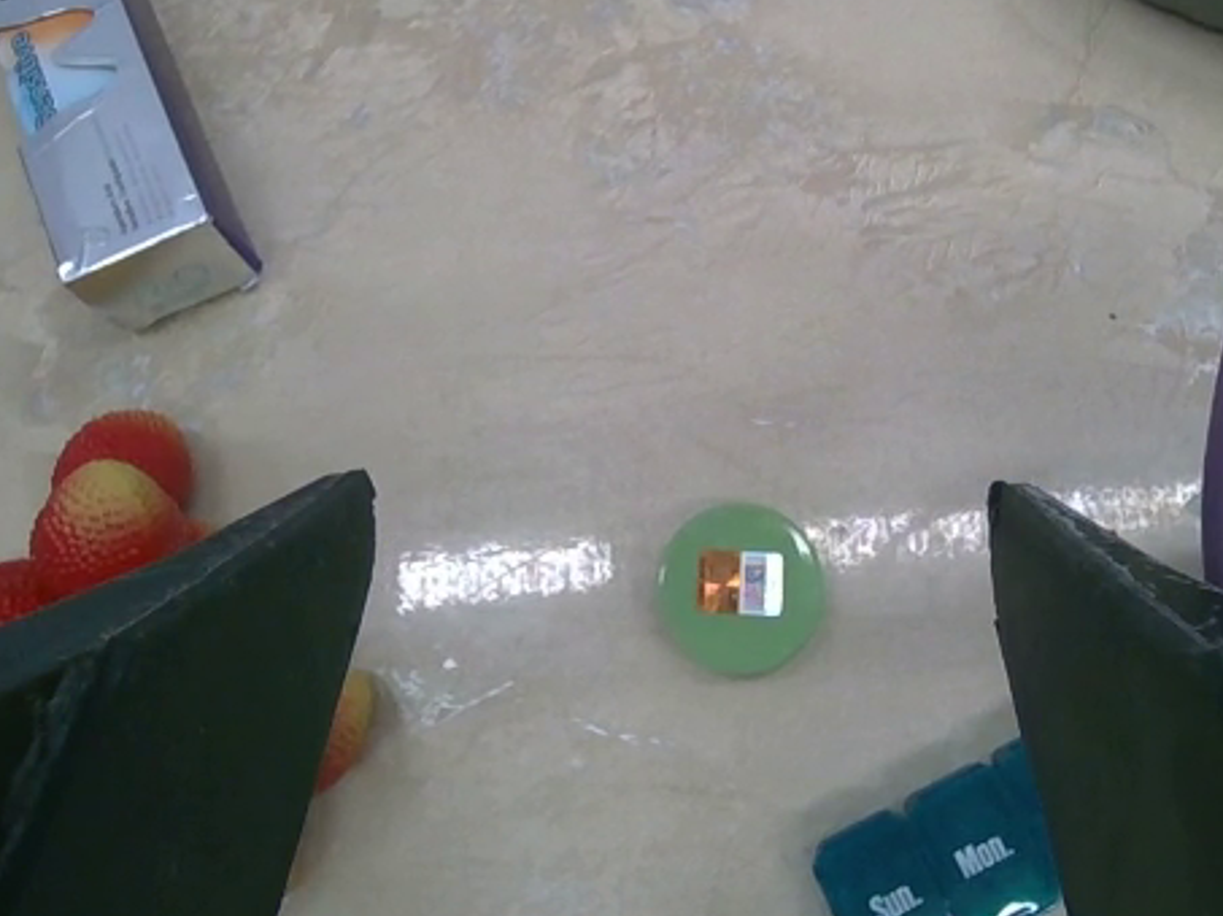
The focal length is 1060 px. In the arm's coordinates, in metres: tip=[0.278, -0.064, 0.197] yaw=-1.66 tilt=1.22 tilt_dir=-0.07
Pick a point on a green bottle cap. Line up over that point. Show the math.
Green bottle cap: pixel (738, 574)
Spot straight below the gripper: (723, 628)
Gap right in the image ≈ 0.005 m
Gap up in the image ≈ 0.015 m
Image right, in the arm's axes = (cos(yaw), sin(yaw)) = (cos(-1.66), sin(-1.66)) = (-0.089, -0.996)
Image up, in the arm's axes = (-sin(yaw), cos(yaw)) = (0.996, -0.089)
Move = gap right * image right + gap up * image up = 0.005 * (-0.089, -0.996) + 0.015 * (0.996, -0.089) = (0.014, -0.006) m
Target = tip + move = (0.278, -0.064) + (0.014, -0.006) = (0.292, -0.070) m
Distance to move = sqrt(0.014^2 + (-0.006)^2) = 0.015 m
Lined up already (within 0.02 m)? 0.015 < 0.02, so yes
